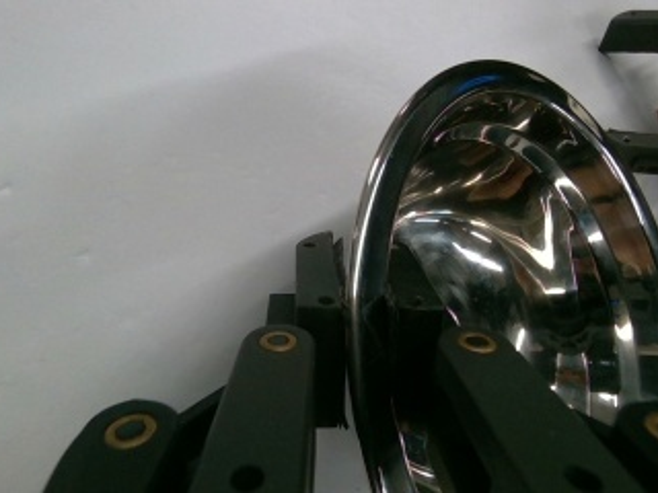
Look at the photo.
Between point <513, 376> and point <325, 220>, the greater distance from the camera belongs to point <325, 220>.
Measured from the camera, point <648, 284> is 16.0 cm away.
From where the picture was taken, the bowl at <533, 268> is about 17.1 cm away.
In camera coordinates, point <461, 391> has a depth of 6.4 cm.
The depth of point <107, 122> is 12.6 cm.
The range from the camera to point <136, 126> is 13.0 cm.
